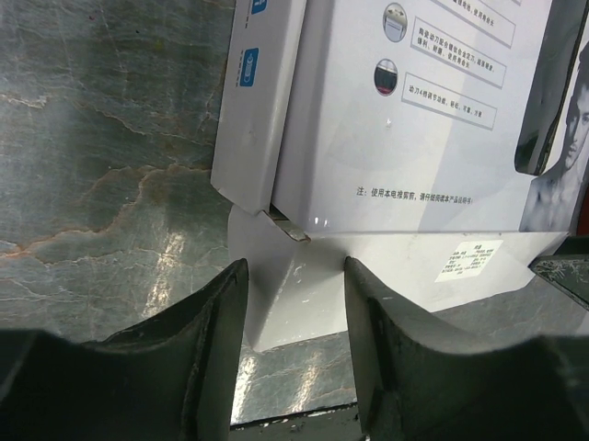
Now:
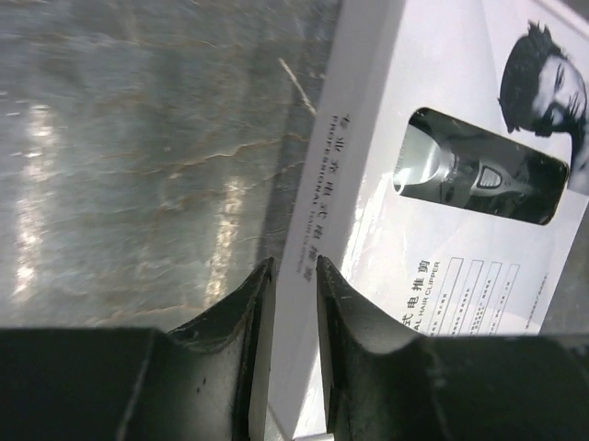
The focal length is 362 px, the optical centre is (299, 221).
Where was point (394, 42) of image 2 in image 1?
out of view
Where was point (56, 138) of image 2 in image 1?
out of view
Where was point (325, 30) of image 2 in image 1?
out of view
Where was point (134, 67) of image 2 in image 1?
out of view
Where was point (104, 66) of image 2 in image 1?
out of view
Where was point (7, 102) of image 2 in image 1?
out of view
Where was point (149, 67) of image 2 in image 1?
out of view
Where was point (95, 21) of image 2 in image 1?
out of view
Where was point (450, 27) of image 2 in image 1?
out of view
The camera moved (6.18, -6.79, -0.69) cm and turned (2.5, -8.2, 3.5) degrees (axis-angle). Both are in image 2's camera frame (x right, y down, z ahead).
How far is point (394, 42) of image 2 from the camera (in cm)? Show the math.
Same point in image 1: out of view, so can't triangulate
Depth: about 16.1 cm
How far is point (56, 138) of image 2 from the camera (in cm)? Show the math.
Same point in image 1: out of view, so can't triangulate
Depth: about 16.4 cm
